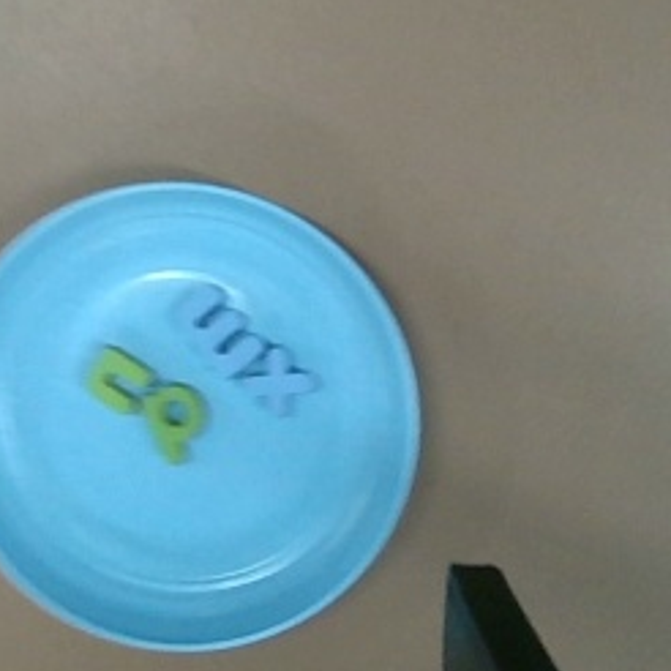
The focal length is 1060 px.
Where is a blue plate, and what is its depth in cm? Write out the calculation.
Location: (181, 410)
Edges: (157, 187), (199, 648)
Apparent size = sqrt((199 - 157)^2 + (648 - 187)^2) = 463 px
Physical size ≈ 19.8 cm
Depth = focal length * physical size / apparent size = 1060 * 19.8 / 463 = 45.3 cm
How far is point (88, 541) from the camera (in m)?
0.46
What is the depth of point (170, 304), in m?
0.46
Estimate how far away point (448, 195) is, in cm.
44.9
